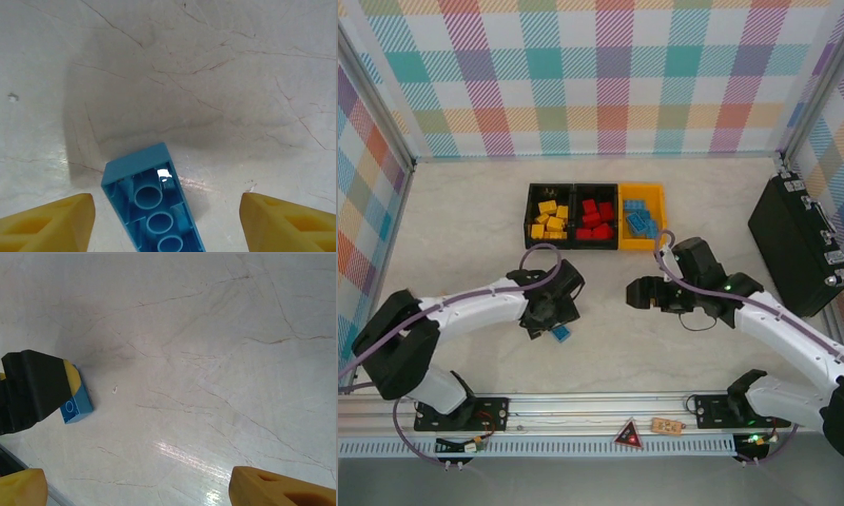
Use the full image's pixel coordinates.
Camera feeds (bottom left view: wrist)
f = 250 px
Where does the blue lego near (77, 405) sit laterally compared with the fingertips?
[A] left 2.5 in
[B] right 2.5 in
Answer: A
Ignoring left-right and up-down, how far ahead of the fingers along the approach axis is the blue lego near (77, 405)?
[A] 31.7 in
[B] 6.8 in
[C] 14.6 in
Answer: B
